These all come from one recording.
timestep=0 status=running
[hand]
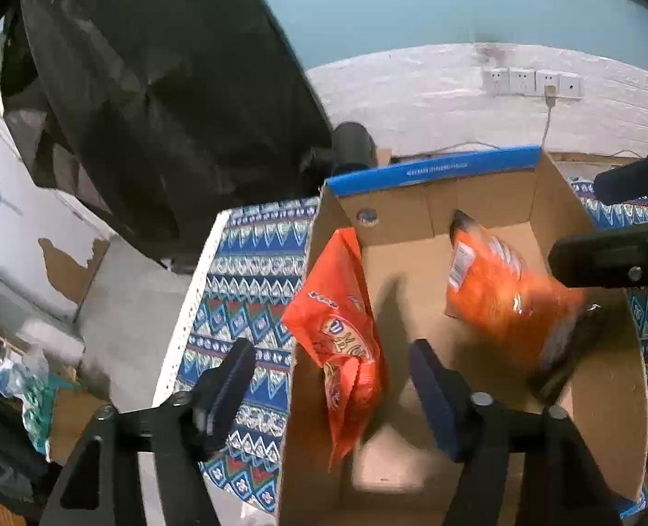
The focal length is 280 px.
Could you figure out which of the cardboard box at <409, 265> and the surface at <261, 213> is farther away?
the surface at <261, 213>
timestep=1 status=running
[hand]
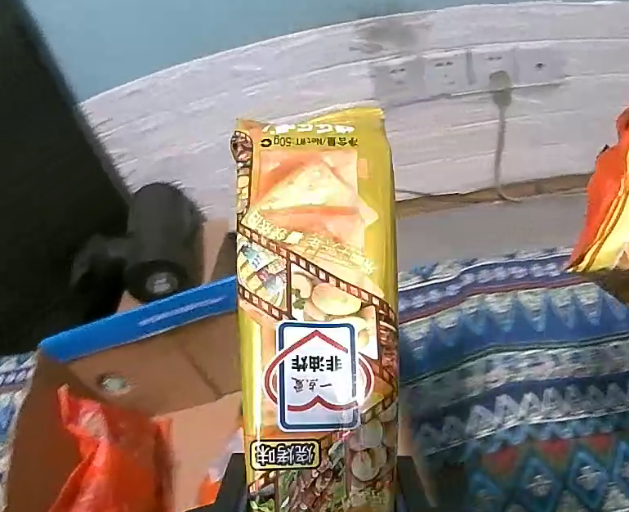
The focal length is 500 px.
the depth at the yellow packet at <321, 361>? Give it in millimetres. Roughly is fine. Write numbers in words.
one hundred five millimetres
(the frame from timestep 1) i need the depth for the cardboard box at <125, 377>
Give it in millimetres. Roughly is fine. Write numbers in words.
three hundred forty millimetres
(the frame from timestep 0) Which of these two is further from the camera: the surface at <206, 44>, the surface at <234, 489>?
the surface at <206, 44>
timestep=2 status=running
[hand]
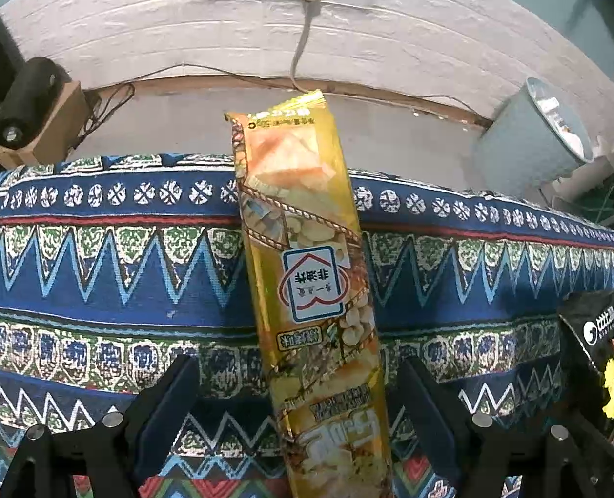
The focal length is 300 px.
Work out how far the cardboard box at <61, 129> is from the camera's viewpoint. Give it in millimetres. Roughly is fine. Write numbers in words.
four hundred eighty-four millimetres
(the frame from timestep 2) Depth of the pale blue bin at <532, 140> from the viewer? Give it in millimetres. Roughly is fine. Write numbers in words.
four hundred sixty-one millimetres
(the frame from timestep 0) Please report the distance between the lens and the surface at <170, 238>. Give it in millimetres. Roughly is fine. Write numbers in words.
five hundred ninety-six millimetres
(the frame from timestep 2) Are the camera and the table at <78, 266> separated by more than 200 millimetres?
nope
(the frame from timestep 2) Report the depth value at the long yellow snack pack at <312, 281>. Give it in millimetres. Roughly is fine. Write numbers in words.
ninety-six millimetres
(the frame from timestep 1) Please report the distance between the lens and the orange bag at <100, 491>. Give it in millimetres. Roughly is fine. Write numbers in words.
two hundred fifty-eight millimetres
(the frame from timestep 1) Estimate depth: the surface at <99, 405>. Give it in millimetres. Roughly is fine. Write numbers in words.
three hundred four millimetres
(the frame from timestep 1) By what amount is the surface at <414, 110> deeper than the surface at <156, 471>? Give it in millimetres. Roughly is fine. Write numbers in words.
five hundred thirty-three millimetres
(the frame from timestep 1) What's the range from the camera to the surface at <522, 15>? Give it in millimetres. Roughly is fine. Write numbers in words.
seven hundred sixteen millimetres
